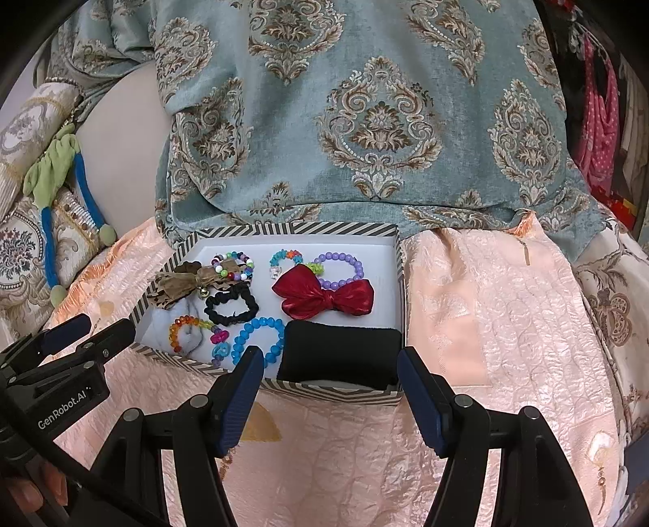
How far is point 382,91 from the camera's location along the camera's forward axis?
1.016 feet

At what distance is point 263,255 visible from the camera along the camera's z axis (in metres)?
0.357

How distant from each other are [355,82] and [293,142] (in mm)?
154

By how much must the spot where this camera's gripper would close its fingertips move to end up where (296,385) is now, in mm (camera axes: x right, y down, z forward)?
(-24, 39, 52)

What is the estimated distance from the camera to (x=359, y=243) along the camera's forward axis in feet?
1.128

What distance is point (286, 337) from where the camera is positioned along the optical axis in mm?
212

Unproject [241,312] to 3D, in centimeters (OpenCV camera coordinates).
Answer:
(-10.2, 2.9, 28.3)

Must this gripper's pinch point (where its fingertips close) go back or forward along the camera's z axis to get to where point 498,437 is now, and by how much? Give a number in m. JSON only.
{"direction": "back", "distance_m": 0.074}

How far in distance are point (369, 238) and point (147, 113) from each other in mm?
608

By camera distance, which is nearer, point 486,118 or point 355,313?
point 355,313

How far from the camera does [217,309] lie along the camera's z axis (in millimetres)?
290

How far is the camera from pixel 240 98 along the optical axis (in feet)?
1.175

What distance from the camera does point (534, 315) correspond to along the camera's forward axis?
22.8 cm

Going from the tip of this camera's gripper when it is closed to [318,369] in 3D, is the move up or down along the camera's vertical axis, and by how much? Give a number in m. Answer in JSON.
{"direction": "down", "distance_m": 0.031}

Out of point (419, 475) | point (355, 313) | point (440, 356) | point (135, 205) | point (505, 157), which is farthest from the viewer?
point (135, 205)

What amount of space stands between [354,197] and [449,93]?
24.1cm

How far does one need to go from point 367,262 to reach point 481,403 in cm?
21.6

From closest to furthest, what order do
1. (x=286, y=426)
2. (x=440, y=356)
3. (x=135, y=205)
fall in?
(x=286, y=426) → (x=440, y=356) → (x=135, y=205)

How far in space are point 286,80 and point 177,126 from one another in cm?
22.0

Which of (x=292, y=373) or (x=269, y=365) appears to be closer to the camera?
(x=292, y=373)

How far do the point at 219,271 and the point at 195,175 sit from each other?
0.243 metres

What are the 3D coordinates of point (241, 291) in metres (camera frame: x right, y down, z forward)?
(-0.105, 0.004, 0.295)

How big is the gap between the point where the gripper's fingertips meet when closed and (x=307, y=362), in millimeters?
78

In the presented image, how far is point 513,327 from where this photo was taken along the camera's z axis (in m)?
0.225

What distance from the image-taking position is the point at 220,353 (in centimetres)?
24.3

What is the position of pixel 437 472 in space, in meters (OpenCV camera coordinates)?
(0.081, 0.136, 0.132)

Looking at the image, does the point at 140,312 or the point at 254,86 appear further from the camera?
the point at 254,86
